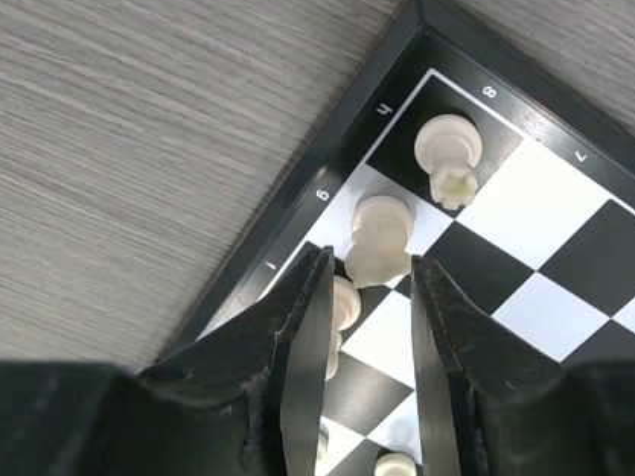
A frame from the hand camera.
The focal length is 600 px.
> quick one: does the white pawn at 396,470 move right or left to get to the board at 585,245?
right
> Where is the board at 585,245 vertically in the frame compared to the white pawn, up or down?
up
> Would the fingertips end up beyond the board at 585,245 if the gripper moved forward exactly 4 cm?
yes
